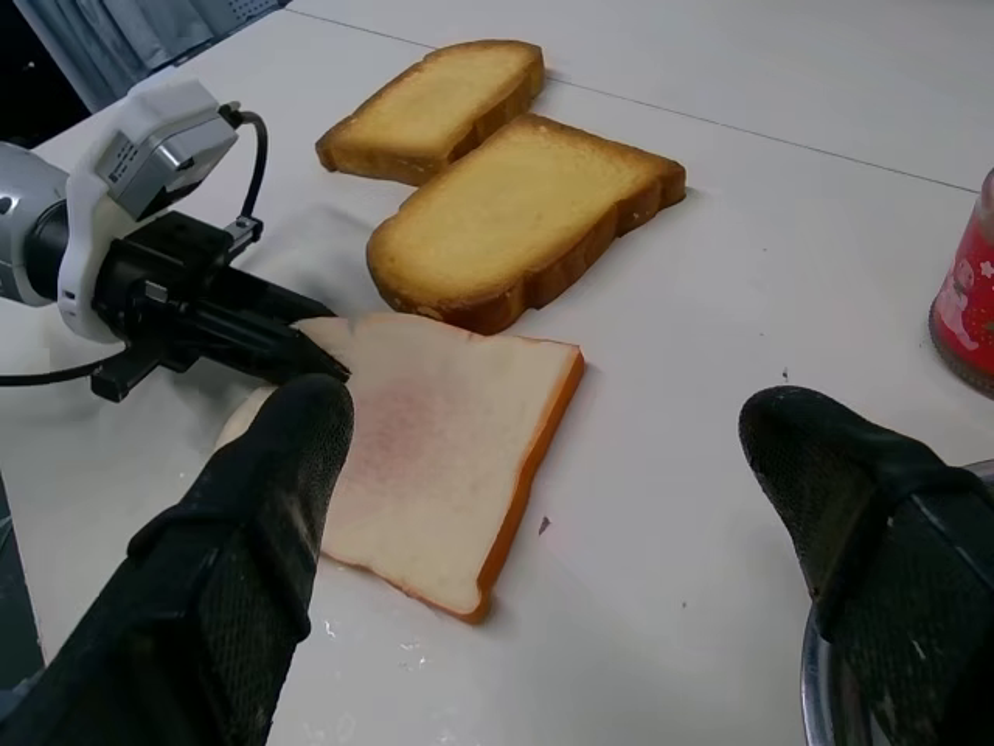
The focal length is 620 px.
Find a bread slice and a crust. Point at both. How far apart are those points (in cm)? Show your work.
Bread slice: pixel (463, 92), depth ≈ 37.3 cm
Crust: pixel (412, 170), depth ≈ 34.6 cm
Offset in the image plane ≈ 6.4 cm
Depth offset = 37.3 - 34.6 = 2.7 cm
Distance = √(offset in the image plane² + depth offset²) = √(6.4² + 2.7²) = 6.9 cm
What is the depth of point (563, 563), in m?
0.201
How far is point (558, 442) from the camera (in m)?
0.229
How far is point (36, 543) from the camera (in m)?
0.257
